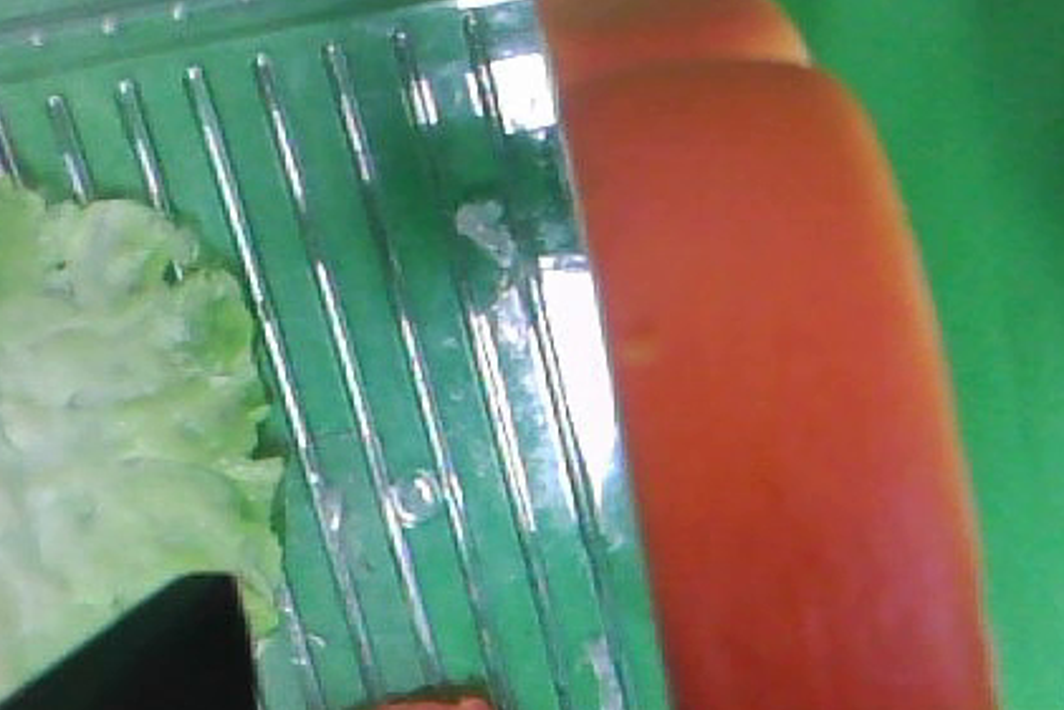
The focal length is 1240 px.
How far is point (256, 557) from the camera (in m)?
0.21
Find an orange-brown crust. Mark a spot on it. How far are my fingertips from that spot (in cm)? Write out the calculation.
Where the fingertips would meet: pixel (664, 654), depth ≈ 12.1 cm
Orange-brown crust: pixel (782, 534), depth ≈ 6.4 cm
Ahead = object depth - fingertip depth = 6.4 - 12.1 = -5.7 cm
Right of the fingertips ≈ 0.6 cm
Down from the fingertips ≈ -2.1 cm
Total distance = sqrt(ahead^2 + right^2 + down^2) = sqrt((-5.7)^2 + 0.6^2 + (-2.1)^2) = 6.1 cm
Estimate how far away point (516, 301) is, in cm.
20.4
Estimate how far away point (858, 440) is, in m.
0.07
